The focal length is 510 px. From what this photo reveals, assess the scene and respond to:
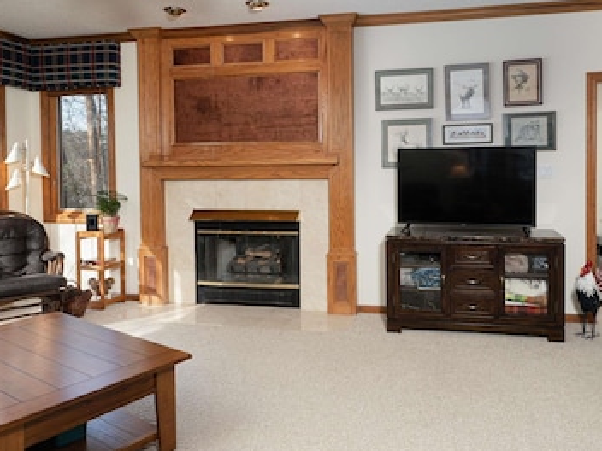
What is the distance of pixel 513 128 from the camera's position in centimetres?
402

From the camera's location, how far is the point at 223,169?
4.77 metres

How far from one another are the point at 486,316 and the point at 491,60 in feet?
6.89

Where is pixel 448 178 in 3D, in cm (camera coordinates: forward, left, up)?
(401, -121, 39)

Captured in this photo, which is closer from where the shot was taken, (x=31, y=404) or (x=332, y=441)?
(x=31, y=404)

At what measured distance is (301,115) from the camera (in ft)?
14.9

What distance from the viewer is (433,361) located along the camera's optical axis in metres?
3.39

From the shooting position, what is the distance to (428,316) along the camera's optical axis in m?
3.94

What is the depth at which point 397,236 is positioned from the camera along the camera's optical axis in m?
3.98

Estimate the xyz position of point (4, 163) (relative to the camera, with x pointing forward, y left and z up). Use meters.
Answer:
(5.13, 2.83, 0.62)

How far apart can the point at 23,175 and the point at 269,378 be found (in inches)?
141

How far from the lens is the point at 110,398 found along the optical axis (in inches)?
86.3

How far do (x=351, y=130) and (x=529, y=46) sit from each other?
1.63m

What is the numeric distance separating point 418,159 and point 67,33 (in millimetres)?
3586

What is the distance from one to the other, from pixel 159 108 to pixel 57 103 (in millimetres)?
1217

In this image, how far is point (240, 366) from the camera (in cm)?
343

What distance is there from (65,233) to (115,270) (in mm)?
665

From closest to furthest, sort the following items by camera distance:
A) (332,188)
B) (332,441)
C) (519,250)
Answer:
(332,441) < (519,250) < (332,188)

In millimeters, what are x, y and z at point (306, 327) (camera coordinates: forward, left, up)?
(4230, -67, -820)

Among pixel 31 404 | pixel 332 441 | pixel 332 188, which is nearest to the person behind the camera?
pixel 31 404

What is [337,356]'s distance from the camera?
3.56 m

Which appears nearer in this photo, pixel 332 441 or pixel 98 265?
pixel 332 441

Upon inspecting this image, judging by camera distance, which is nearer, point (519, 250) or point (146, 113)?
point (519, 250)
